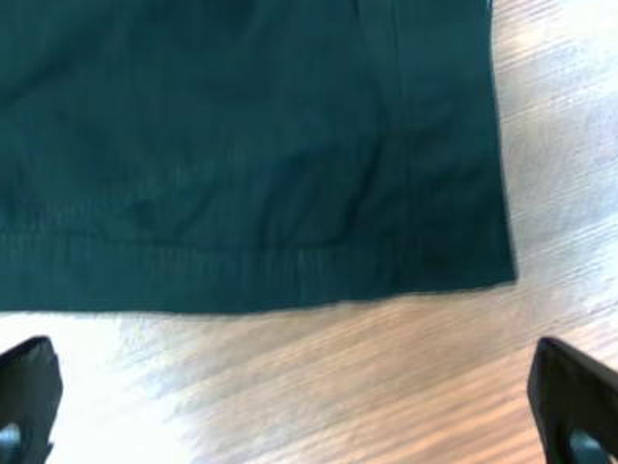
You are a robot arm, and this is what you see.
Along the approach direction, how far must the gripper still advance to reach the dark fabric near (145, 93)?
Measured along the approach axis, the fingertips are short of the dark fabric near (145, 93) by 136 millimetres.
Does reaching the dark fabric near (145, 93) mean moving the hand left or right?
In the photo, the dark fabric near (145, 93) is found to the left of the gripper.
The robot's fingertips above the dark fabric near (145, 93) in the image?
No.
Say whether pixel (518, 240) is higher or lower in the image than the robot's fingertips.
In the image, pixel (518, 240) appears higher than the robot's fingertips.
